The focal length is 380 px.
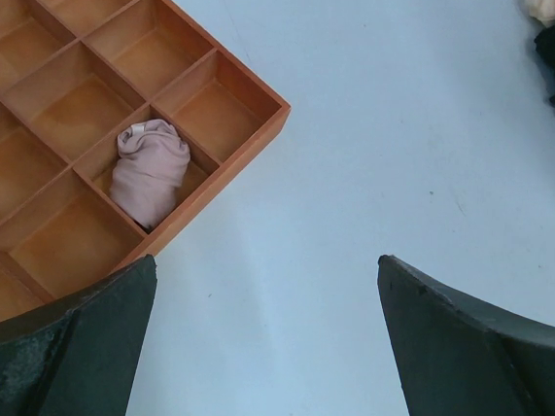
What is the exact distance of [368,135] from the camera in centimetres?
41.9

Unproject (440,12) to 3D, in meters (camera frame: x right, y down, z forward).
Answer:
(0.211, -0.253, 0.500)

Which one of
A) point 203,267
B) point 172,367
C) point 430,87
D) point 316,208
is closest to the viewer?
point 172,367

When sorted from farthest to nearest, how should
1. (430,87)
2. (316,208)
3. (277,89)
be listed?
(430,87) > (277,89) > (316,208)

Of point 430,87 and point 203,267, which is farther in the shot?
point 430,87

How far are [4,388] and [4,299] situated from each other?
292mm

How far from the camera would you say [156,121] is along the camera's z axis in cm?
32.5

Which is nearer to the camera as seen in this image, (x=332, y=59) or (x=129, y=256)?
(x=129, y=256)

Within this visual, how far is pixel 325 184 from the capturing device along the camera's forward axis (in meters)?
0.39

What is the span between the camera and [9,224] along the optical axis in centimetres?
28.0

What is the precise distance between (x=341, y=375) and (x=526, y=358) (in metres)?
0.30

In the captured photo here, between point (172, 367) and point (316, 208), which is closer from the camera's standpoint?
point (172, 367)

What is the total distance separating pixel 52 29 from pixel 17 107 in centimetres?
9.0

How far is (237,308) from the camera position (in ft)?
1.10

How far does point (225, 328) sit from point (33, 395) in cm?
26.6

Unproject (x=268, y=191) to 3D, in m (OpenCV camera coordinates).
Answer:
(-0.009, -0.016, 0.374)

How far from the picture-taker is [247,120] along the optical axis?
1.274 ft

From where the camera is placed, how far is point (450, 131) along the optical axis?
0.45 m

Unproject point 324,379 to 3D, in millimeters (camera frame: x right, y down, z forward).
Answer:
(41, 152, 332)

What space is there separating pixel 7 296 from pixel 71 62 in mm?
208

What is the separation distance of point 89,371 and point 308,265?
0.914 ft

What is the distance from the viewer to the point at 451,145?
1.441ft

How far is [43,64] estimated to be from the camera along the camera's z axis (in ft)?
1.03
